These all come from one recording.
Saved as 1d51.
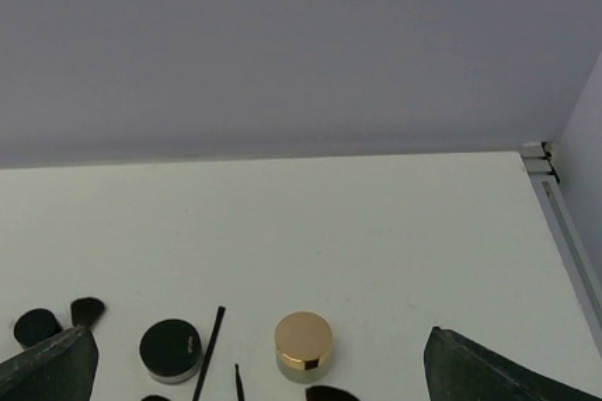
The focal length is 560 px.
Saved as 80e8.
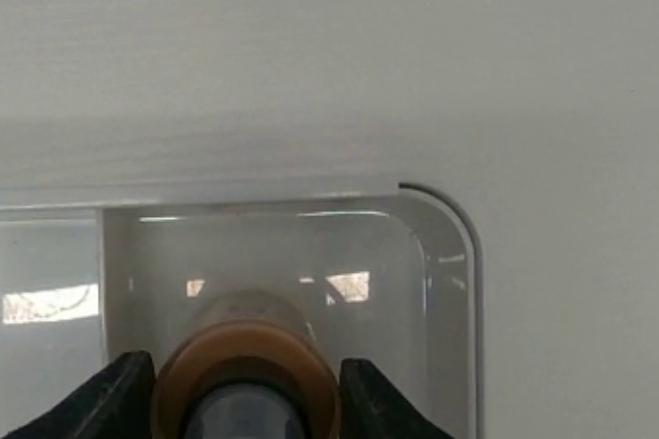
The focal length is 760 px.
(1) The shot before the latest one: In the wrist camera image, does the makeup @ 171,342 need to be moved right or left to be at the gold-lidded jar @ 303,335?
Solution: right
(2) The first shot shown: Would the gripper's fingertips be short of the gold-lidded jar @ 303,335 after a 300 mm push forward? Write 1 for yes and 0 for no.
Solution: 0
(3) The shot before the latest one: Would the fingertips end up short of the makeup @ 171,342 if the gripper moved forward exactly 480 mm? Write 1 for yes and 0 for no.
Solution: 0
